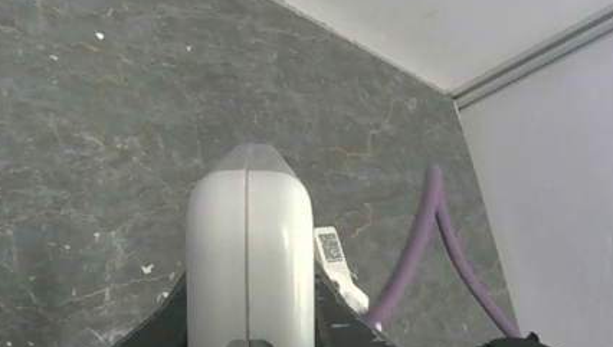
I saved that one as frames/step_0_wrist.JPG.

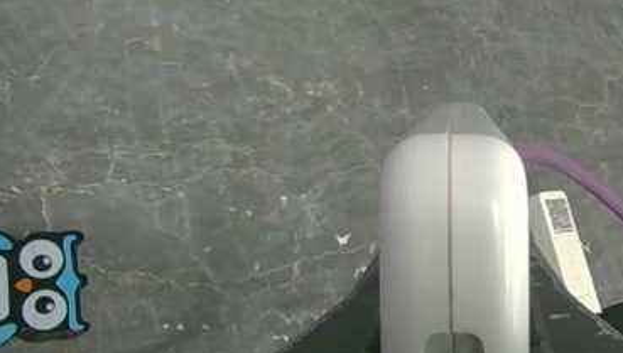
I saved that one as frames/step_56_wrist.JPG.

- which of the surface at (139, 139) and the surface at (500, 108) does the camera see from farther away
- The surface at (500, 108).
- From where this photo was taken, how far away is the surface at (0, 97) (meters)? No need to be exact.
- 0.39 m.
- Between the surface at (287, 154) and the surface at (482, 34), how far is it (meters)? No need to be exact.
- 0.25 m.
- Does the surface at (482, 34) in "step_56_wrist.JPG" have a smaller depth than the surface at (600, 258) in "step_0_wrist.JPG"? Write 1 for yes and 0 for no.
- 1
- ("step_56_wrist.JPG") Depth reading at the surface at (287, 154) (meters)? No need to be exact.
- 0.47 m.
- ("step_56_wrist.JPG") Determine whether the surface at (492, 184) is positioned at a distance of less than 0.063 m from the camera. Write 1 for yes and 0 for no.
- 0
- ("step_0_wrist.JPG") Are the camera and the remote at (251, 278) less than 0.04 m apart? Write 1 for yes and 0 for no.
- 0
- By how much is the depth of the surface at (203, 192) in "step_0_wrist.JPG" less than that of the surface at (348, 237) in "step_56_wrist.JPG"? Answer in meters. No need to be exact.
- 0.39 m.
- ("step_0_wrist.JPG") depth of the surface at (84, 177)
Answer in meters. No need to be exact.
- 0.45 m.
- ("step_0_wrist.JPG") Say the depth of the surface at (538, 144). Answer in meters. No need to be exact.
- 0.95 m.
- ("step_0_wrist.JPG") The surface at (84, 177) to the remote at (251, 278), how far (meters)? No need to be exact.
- 0.40 m.
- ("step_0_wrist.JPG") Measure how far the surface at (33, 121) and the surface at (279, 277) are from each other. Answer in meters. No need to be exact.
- 0.41 m.
